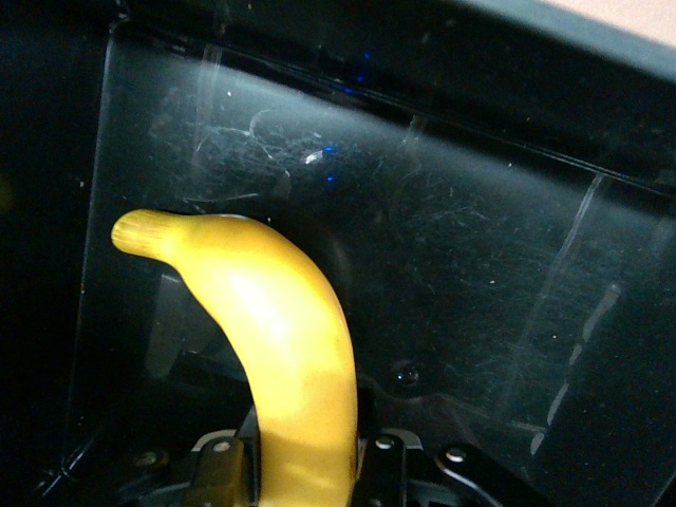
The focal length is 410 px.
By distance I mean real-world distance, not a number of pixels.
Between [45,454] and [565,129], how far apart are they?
26.1 cm

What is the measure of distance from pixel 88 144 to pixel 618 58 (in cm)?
17.0

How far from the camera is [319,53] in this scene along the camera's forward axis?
12.8 cm

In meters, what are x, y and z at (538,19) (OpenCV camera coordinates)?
(0.036, -0.043, 0.074)

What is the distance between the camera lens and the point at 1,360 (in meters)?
0.151

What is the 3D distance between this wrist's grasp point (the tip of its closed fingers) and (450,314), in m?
0.072

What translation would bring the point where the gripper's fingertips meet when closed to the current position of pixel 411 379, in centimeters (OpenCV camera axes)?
(4.3, -0.5, 2.8)

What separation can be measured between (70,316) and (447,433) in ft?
0.604

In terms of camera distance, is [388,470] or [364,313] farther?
[364,313]

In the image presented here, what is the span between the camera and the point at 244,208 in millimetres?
167

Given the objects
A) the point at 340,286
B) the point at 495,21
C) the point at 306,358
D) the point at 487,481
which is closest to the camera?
the point at 495,21

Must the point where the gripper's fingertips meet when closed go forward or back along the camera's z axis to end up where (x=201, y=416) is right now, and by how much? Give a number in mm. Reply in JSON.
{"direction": "forward", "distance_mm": 36}

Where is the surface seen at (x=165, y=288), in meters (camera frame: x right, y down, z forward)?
(-0.077, 0.014, 0.179)

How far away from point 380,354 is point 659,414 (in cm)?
14.0

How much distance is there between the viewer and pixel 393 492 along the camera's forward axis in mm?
89

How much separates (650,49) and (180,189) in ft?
0.499

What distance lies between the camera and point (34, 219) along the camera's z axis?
0.145 meters

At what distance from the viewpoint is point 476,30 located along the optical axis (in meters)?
0.081

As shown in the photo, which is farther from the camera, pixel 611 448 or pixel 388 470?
pixel 611 448

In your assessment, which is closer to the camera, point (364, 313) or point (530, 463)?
point (364, 313)

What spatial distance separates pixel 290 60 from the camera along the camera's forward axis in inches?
5.70

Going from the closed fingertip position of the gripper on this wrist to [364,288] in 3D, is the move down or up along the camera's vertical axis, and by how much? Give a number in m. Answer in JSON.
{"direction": "up", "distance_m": 0.049}

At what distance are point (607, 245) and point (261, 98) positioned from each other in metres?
0.153

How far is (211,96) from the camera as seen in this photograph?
0.154 metres

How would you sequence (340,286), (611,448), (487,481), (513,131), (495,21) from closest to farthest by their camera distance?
(495,21), (487,481), (513,131), (340,286), (611,448)

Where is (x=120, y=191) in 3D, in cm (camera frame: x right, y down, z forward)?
(-9.0, -2.7, 16.6)

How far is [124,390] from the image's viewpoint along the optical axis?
7.70 inches
